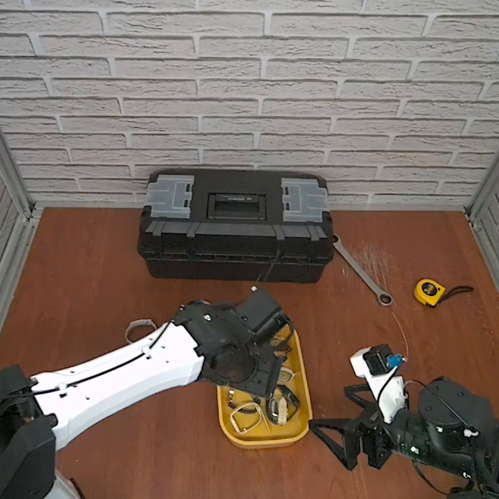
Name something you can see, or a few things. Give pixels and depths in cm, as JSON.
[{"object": "silver combination wrench", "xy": [384, 298], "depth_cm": 105.4}]
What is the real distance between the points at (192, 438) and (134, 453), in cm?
10.7
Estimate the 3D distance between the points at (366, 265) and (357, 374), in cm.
54.2
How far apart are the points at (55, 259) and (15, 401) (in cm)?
68.9
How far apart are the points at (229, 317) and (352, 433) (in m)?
0.210
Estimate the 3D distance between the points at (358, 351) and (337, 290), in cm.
44.3
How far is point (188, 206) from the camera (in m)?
0.987
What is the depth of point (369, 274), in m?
1.100
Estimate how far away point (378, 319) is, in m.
1.022
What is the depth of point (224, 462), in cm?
83.7
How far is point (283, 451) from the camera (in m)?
0.850
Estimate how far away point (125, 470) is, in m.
0.834
